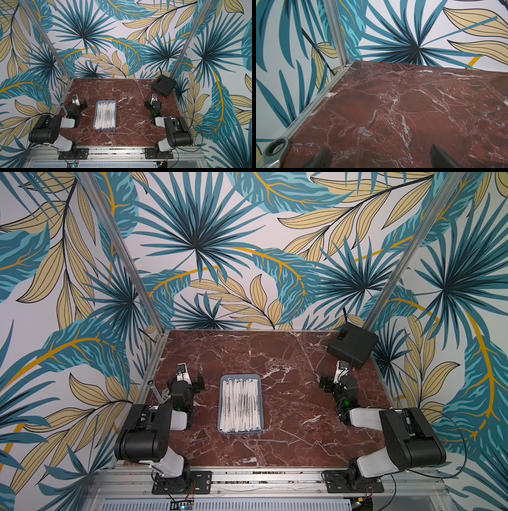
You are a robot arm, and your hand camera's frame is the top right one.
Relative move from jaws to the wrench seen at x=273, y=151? 185 millimeters left, 81 millimeters down and 54 millimeters forward.
